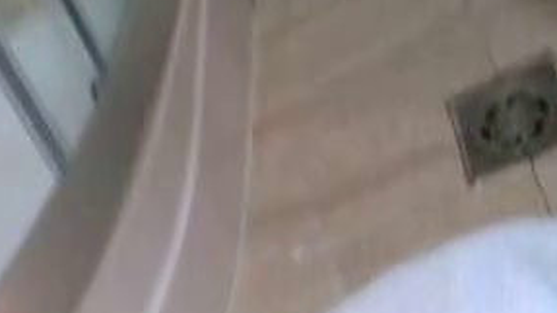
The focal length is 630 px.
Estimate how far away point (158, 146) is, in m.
0.585
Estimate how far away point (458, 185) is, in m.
0.571
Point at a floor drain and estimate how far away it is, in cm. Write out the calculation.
Position in the image: (519, 115)
Edge pixels: (495, 77), (530, 155)
Apparent size = √((530 − 495)² + (155 − 77)²) = 85 px
Real size ≈ 8.4 cm
Depth = focal length × real size / apparent size = 630 × 8.4 / 85 = 62.3 cm
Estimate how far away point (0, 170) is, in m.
0.811
